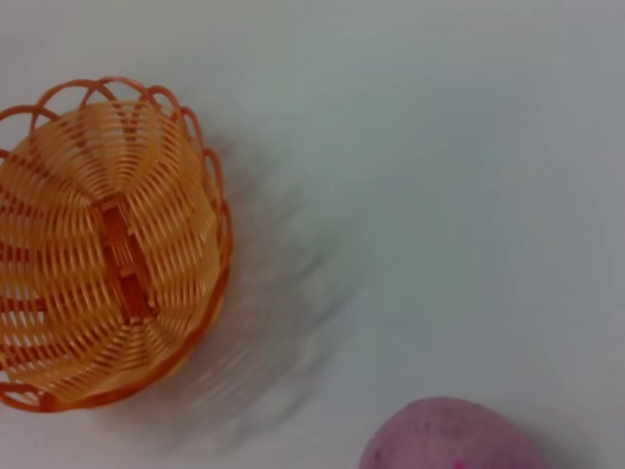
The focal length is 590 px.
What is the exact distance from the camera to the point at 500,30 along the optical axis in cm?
32.3

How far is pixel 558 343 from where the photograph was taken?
0.753 feet

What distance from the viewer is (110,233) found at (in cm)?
29.3

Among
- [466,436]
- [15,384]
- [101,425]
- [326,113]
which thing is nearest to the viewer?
[466,436]

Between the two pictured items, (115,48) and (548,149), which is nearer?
(548,149)

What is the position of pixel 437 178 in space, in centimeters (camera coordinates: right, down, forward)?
(5.7, -2.8, 28.1)

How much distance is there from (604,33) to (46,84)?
1.082 ft

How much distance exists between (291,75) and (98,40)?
0.481ft

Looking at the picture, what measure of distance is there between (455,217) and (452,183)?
0.063 feet

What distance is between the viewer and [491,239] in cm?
25.8

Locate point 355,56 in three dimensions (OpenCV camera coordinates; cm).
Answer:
(2.1, -10.2, 33.7)

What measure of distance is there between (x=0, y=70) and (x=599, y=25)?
1.215 ft

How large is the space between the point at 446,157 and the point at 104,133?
0.177 meters

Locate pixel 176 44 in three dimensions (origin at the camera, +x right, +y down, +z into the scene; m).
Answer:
(-0.090, -0.121, 0.376)

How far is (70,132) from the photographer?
311 millimetres

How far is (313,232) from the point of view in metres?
0.280

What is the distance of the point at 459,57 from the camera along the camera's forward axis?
0.319m

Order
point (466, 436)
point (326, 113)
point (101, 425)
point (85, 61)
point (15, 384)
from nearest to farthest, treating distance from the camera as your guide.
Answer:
point (466, 436), point (15, 384), point (101, 425), point (326, 113), point (85, 61)

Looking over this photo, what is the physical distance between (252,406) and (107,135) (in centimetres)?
16.5

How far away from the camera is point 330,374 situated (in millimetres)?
242

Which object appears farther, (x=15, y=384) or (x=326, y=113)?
(x=326, y=113)

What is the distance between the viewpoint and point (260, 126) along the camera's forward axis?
0.324m
